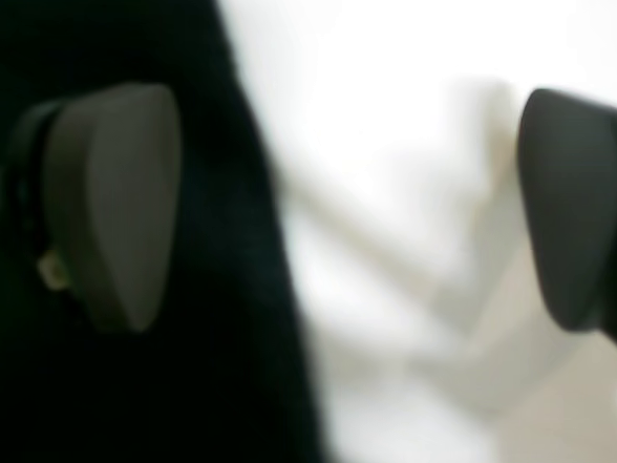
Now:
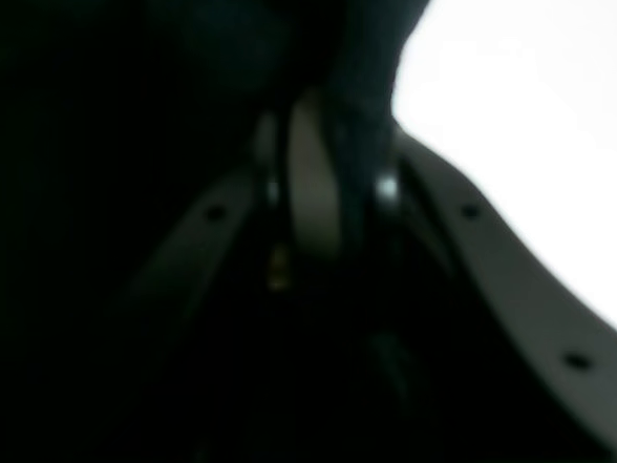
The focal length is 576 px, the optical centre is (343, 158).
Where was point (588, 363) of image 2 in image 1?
on the gripper
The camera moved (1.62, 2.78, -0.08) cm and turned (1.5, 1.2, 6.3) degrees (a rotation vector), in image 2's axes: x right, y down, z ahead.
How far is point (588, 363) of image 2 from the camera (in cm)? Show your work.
Same point in image 1: it moves with the camera, so can't triangulate
Depth by eye ≈ 5.5 cm
